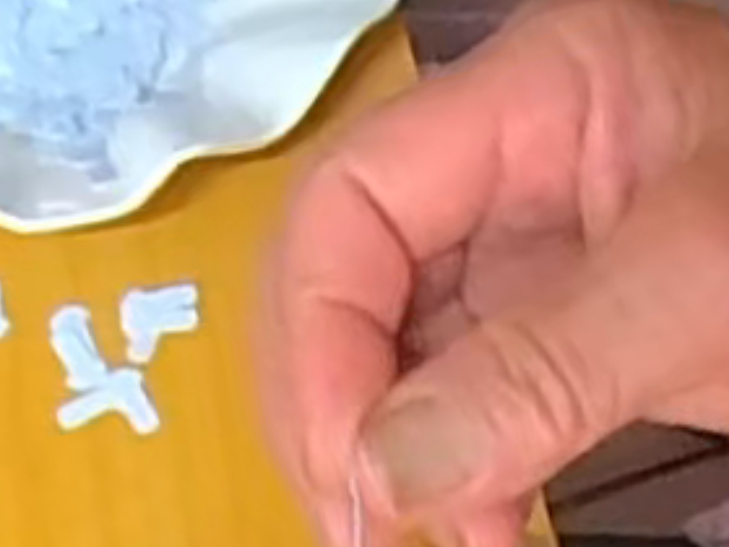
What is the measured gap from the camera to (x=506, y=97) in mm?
257

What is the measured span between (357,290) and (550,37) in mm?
47

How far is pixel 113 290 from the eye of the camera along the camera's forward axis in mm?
398

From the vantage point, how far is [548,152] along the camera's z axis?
25.7cm

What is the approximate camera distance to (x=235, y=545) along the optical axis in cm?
35.8

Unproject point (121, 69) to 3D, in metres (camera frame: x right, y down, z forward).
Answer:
(-0.058, -0.049, 0.429)

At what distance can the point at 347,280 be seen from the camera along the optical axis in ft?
0.83

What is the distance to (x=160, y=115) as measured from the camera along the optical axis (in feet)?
1.36

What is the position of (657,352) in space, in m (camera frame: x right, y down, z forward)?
(0.040, 0.011, 0.242)

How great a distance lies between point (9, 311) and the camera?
1.298 feet

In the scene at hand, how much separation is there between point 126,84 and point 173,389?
84mm

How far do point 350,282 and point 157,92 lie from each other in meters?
0.18

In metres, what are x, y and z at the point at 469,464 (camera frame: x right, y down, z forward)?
(0.015, 0.026, 0.246)

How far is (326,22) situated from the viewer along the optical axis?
16.62 inches

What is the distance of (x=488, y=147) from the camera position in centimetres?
25.6
